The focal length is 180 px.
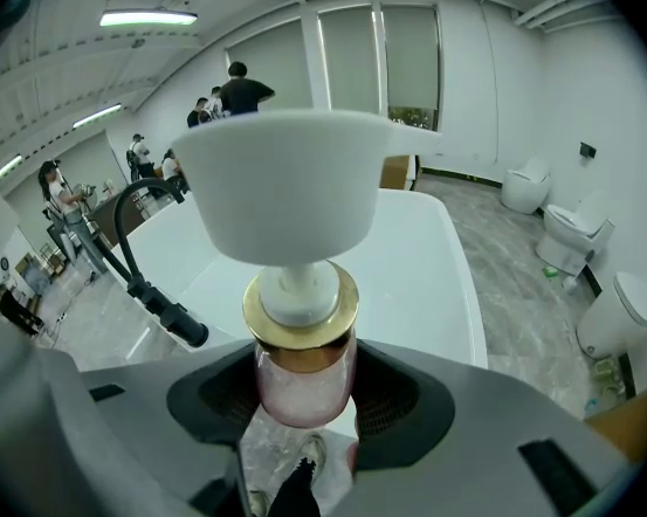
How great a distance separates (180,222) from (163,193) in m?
4.05

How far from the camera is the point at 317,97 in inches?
77.98

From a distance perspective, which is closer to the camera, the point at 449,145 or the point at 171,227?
the point at 171,227

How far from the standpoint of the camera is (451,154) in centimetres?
196.9

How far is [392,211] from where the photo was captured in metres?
0.58

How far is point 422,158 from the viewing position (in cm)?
217.1

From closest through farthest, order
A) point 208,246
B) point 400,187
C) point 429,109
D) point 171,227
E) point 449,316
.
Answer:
point 449,316 < point 171,227 < point 208,246 < point 400,187 < point 429,109

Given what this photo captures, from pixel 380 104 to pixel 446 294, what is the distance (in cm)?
264.9

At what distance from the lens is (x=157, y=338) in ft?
2.55

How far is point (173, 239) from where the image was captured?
816mm

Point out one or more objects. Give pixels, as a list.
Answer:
- pink pump bottle [302, 381]

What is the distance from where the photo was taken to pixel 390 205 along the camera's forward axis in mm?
586

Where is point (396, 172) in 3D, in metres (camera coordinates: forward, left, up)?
(1.251, -0.572, 0.667)

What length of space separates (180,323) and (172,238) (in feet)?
2.96

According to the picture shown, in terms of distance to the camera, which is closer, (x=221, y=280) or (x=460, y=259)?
(x=460, y=259)

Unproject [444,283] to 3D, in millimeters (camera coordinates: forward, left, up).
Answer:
(344, -262, -55)

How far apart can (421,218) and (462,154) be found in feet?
8.22

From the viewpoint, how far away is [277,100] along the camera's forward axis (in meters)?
2.17
